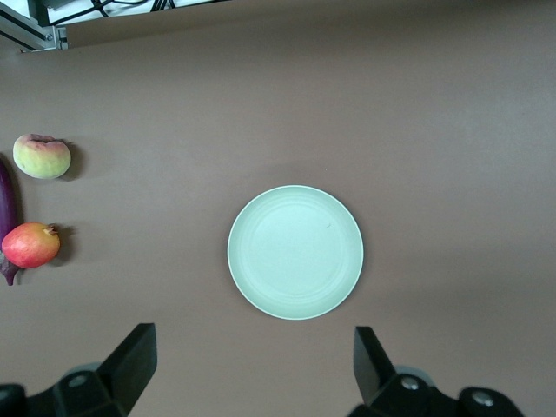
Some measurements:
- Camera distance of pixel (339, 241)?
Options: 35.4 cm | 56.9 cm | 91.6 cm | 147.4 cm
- 56.9 cm
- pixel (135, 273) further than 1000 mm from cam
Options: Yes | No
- No
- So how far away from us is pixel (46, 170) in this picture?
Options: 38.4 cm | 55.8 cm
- 55.8 cm
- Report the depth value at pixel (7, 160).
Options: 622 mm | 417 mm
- 622 mm
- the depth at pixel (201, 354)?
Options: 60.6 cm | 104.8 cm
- 60.6 cm
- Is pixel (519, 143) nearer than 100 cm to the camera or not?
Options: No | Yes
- Yes
